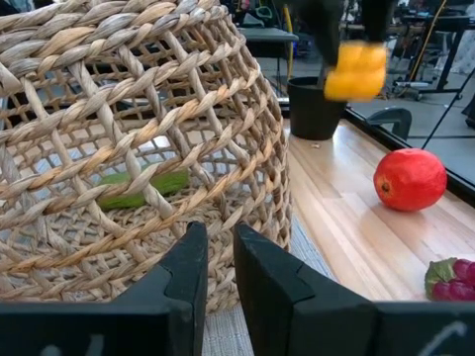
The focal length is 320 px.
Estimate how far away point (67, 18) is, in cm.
12.6
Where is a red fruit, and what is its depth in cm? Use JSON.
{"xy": [410, 176], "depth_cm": 36.7}
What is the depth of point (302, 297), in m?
0.060
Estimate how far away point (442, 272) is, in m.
0.270
